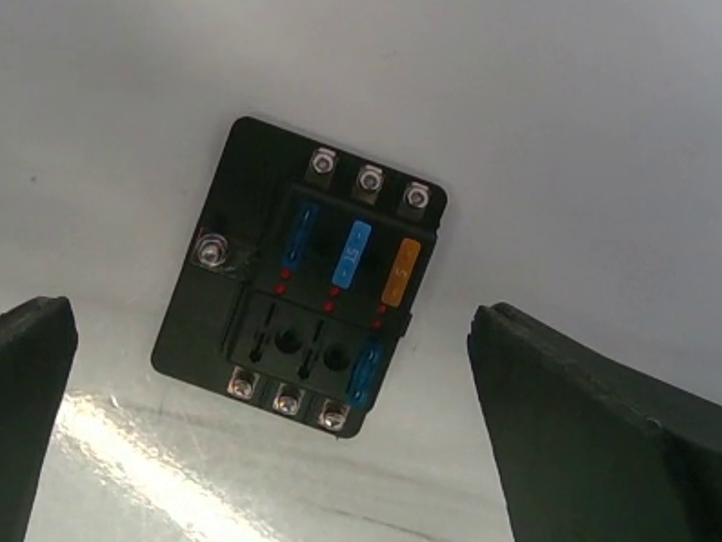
> What's the distance to pixel x=91, y=90 from the camera position? No need to be exact.
around 0.21 m
> Estimate the distance between the camera and pixel x=648, y=297. No need to be exact.
around 0.24 m
> What's the distance to pixel x=444, y=6 from the camera position? No need to be exact.
around 0.22 m
> Work out how far pixel x=577, y=281 is from the camera's viewpoint. No need to be exact.
around 0.24 m
